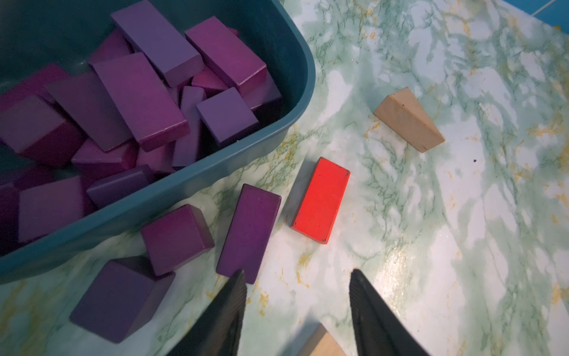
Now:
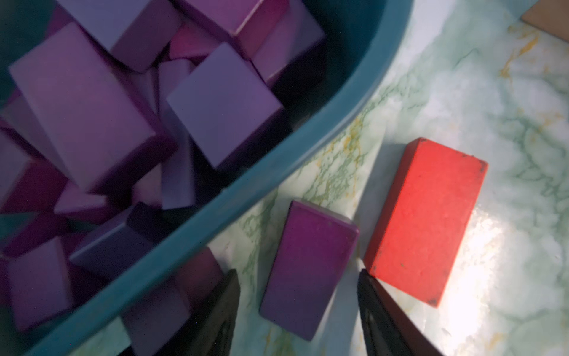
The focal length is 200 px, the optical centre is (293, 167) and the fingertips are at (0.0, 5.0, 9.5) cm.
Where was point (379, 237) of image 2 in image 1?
[299, 207]
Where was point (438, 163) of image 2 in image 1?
[329, 170]
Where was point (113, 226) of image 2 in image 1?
[131, 173]
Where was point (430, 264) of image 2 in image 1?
[323, 221]
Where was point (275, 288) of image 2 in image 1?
[232, 237]
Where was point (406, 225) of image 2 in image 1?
[312, 199]
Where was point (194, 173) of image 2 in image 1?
[198, 147]
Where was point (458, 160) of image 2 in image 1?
[337, 169]
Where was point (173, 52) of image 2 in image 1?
[194, 82]
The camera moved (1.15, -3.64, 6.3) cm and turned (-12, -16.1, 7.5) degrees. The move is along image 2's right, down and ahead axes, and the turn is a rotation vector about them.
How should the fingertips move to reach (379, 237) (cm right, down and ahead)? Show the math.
In image 1: (299, 207)
Lens distortion: small
With the camera's turn undone = (299, 207) rotated by (12, 16.1, -7.5) degrees = (359, 160)
Disparity in y = 160 − 237 = -77 px
Pixels from centre = 160 − 167 = -7 px
Depth = (focal length × move down − pixels from centre × move ahead) ÷ disparity = (200 × (-3.64) − (-7) × 6.3) ÷ (-77) = (-728 − (-44.1)) ÷ (-77) = -683.9 ÷ (-77) = 8.9 cm
Right of the camera = (x − centre x) × depth ÷ focal length = (379 − 293) × 8.9 ÷ 200 = 3.8 cm
Down from the camera = (y − centre y) × depth ÷ focal length = (237 − 167) × 8.9 ÷ 200 = 3.1 cm
From the fingertips = (right, down, depth) − fingertips = (3.8, 3.1, 8.9) − (0.0, 5.0, 9.5) = (3.8, -1.9, -0.6) cm
Between the fingers? no
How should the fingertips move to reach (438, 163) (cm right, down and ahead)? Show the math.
In image 1: (329, 170)
Lens distortion: small
With the camera's turn undone = (329, 170) rotated by (12, 16.1, -7.5) degrees = (391, 116)
Disparity in x = 391 − 438 = -47 px
Pixels from centre = 391 − 293 = 98 px
Depth = (focal length × move right − pixels from centre × move ahead) ÷ disparity = (200 × 1.15 − 98 × 6.3) ÷ (-47) = (230 − 617.4) ÷ (-47) = -387.4 ÷ (-47) = 8.2 cm
Right of the camera = (x − centre x) × depth ÷ focal length = (438 − 293) × 8.2 ÷ 200 = 5.9 cm
Down from the camera = (y − centre y) × depth ÷ focal length = (163 − 167) × 8.2 ÷ 200 = -0.2 cm
From the fingertips = (right, down, depth) − fingertips = (5.9, -0.2, 8.2) − (0.0, 5.0, 9.5) = (5.9, -5.2, -1.3) cm
Between the fingers? no
